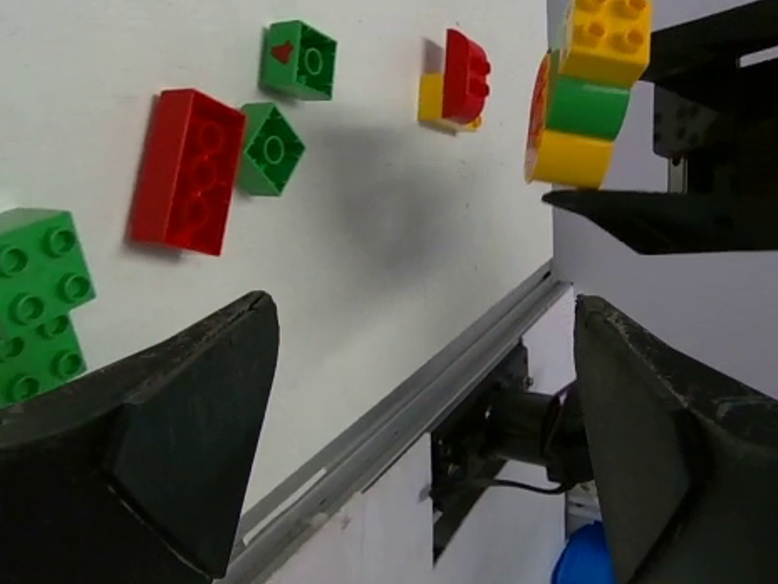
For someone facing the camera, would it be right to tell them the green square brick at (x=10, y=269) is on their right compared to the yellow square brick at (x=611, y=22)?
Yes
To move the yellow square brick at (x=611, y=22) to the centre of the picture, should it be slid left or right?
Left
